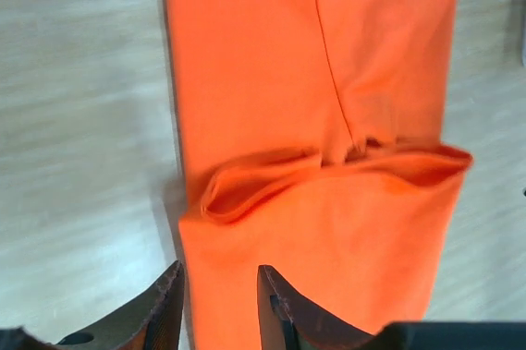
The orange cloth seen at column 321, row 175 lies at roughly 24.8 cm from the camera.
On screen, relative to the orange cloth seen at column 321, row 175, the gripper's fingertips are lower.
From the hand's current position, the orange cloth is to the right.
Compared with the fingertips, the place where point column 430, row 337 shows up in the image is lower.
